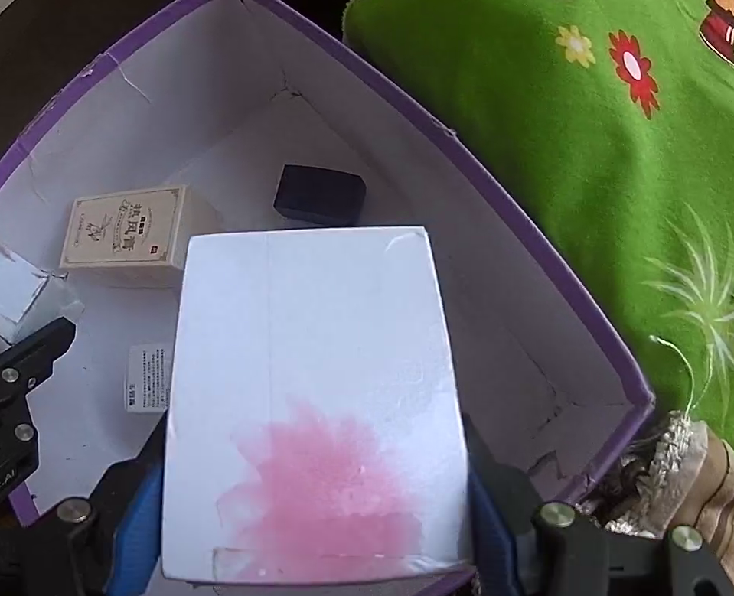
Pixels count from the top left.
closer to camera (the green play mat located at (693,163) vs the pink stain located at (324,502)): The pink stain
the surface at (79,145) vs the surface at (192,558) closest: The surface at (192,558)
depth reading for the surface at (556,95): 149 mm
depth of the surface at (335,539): 83 mm
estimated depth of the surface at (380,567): 81 mm
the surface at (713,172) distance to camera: 147 mm
